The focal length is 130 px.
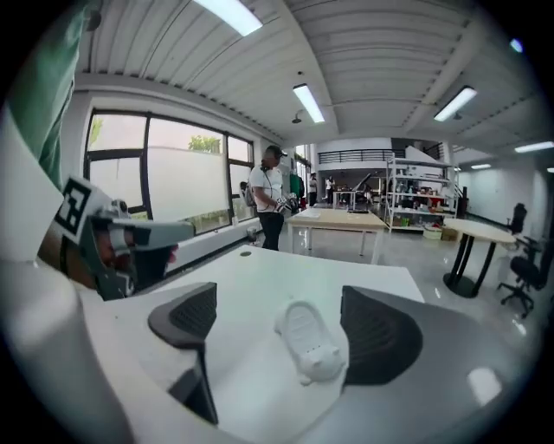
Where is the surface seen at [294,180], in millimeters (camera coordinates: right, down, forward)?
(588, -1402, 4368)

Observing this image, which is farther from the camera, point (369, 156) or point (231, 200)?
point (369, 156)

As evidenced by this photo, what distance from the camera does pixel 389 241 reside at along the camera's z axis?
223.4 cm

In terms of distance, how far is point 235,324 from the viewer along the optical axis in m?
0.258

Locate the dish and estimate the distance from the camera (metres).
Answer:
(309, 340), 0.215 metres

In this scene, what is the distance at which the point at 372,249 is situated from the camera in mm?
2045

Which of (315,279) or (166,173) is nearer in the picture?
(315,279)

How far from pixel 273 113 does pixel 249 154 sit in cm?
128.6

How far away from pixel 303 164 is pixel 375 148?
3045mm

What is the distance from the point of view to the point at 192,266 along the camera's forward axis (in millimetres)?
2049

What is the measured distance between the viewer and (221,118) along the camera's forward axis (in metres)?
2.069

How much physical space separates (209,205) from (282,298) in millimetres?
2676

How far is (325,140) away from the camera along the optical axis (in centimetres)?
342.7

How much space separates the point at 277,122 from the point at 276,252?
3493 millimetres

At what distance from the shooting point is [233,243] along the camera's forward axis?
2.818 m

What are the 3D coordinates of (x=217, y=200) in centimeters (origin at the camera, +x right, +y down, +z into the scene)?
(-132.1, -45.3, 269.7)

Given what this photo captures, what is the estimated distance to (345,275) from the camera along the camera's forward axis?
0.422 metres

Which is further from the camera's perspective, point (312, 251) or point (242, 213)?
point (242, 213)
